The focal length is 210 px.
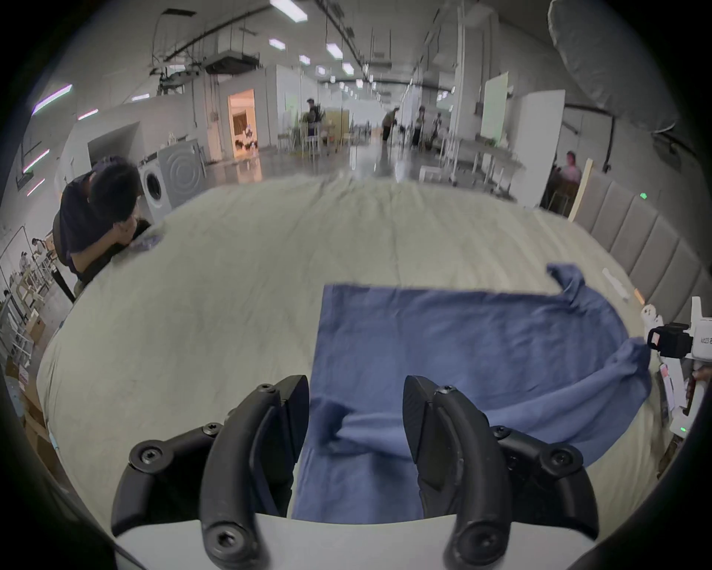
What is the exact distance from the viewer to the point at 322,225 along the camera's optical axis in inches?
18.51

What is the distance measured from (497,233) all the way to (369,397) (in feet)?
1.77

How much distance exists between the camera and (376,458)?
0.494 feet

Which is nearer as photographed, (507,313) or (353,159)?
(507,313)

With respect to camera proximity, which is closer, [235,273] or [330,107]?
[235,273]

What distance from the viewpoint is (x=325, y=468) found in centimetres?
14.3

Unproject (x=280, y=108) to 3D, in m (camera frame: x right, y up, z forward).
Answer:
(-2.308, 5.414, 4.660)

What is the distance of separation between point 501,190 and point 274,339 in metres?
3.94

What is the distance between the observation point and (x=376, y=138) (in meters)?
5.56

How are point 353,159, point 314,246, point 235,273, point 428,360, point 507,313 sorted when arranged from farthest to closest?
point 353,159 > point 314,246 > point 235,273 > point 507,313 > point 428,360

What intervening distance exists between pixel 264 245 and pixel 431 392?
41.3 centimetres

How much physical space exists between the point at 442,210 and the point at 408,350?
1.625ft

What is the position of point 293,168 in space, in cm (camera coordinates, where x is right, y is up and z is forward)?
(-117.1, 219.4, 344.4)

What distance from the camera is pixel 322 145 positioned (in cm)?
461.6

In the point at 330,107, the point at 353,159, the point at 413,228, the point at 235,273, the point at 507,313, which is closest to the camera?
the point at 507,313

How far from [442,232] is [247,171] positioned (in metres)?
4.58

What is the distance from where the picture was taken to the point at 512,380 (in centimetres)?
20.0

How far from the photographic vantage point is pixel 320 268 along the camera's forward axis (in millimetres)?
350

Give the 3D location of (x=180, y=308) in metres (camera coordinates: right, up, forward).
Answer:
(-0.293, -0.038, 0.271)

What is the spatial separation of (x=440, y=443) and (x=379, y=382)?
0.499 ft

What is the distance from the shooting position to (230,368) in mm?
210

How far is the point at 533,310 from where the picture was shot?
28.4 centimetres

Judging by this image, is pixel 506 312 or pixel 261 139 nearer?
pixel 506 312
